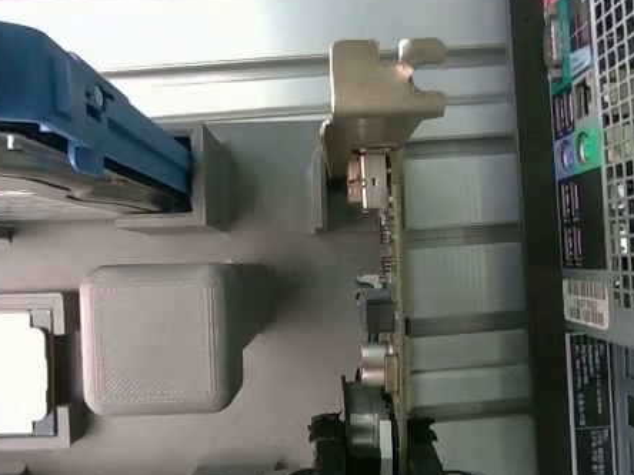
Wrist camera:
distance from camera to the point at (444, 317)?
250mm
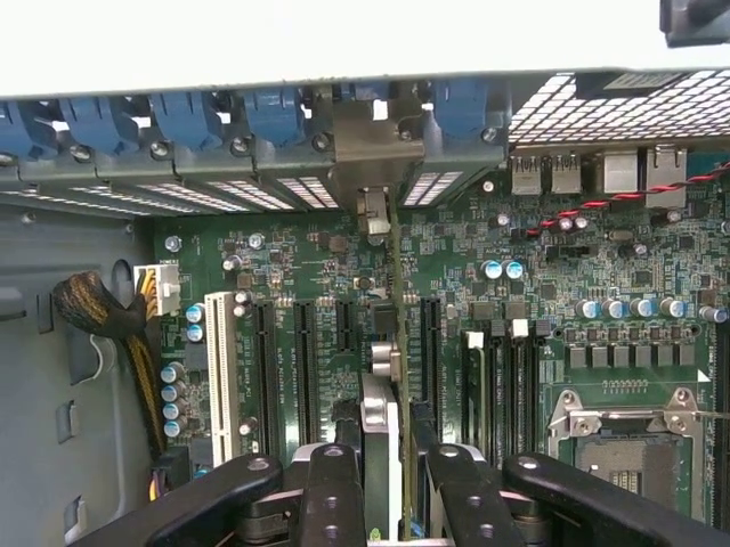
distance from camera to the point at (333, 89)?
106mm
